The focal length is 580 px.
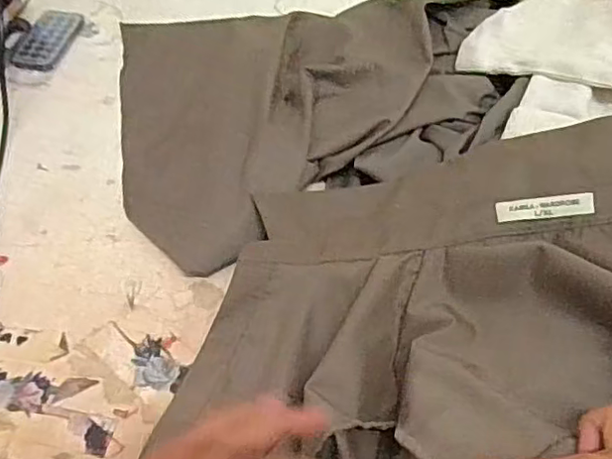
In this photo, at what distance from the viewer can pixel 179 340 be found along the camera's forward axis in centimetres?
43.2

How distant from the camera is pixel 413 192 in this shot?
0.445 meters

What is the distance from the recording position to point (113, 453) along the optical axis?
1.256 ft

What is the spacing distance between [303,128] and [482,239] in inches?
7.60

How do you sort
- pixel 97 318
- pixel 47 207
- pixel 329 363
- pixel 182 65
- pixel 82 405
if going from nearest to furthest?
pixel 329 363, pixel 82 405, pixel 97 318, pixel 47 207, pixel 182 65

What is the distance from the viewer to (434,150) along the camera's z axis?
0.463 meters

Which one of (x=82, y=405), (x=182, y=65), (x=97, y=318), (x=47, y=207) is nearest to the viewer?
(x=82, y=405)

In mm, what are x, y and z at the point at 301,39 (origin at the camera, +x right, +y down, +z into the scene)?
(1, -179, 590)

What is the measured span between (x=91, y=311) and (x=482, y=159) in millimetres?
306

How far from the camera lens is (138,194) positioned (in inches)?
20.10

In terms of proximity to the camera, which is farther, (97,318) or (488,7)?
(488,7)

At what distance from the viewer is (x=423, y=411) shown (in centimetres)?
30.8

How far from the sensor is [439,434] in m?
0.291

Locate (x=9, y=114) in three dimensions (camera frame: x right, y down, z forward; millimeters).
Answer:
(-250, -95, 575)

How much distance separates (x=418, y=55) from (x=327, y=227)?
7.16 inches

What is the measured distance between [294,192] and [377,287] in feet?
0.427

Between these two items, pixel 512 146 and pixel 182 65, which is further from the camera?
pixel 182 65

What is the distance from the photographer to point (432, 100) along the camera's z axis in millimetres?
488

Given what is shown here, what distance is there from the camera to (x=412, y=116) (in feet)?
1.593

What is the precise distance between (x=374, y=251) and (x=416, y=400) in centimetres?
12.8

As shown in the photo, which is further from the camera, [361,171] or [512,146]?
[361,171]

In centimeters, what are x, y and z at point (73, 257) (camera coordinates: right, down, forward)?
(-17.0, 2.4, 48.1)

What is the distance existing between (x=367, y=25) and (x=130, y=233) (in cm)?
28.1
